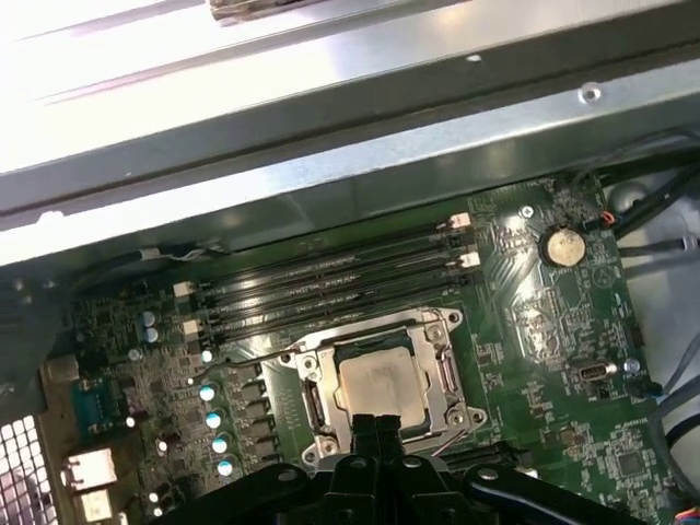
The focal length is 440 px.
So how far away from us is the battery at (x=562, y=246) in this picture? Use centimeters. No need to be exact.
23 centimeters.
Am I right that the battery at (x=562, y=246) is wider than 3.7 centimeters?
No.
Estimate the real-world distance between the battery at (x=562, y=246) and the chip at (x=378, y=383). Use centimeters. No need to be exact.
12 centimeters.
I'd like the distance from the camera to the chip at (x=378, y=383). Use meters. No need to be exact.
0.23 meters.
